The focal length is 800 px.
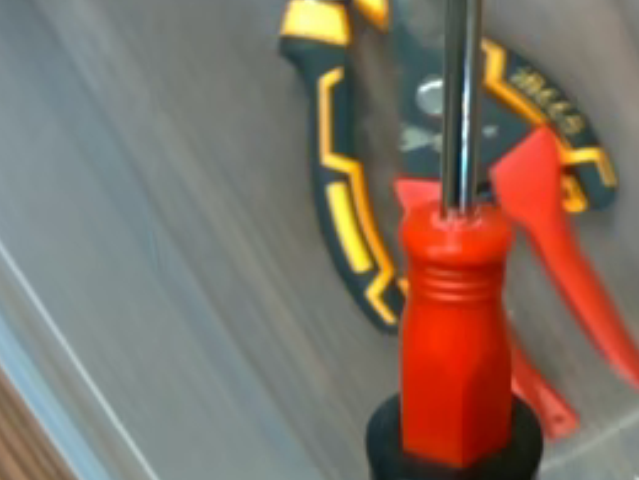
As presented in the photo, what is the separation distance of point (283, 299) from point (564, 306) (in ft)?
0.305

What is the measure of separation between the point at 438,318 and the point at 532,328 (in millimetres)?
193

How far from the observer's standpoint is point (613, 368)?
0.852ft

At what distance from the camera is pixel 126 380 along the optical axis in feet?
0.916

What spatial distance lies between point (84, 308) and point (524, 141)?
0.501ft

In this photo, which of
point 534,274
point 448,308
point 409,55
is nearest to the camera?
point 448,308

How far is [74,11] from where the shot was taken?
10.30 inches

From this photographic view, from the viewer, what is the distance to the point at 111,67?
0.863 feet

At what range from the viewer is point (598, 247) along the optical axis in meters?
0.254

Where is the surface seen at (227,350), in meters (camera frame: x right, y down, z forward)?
(-0.029, 0.037, 0.274)

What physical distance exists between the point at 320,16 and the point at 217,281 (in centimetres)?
9.3

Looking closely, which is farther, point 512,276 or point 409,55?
point 512,276

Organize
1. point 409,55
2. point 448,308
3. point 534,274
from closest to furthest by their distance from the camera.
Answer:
1. point 448,308
2. point 409,55
3. point 534,274

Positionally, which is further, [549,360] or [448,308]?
[549,360]

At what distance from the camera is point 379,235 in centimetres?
24.0

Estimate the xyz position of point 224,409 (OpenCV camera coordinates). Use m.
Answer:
(-0.030, 0.057, 0.277)

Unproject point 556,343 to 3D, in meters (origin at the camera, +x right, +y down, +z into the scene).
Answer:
(0.080, 0.035, 0.261)

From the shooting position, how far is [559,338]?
0.260m

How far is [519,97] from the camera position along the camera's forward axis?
0.749 ft

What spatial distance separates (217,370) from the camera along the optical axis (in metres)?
0.275

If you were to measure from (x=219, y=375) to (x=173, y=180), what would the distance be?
0.066 m
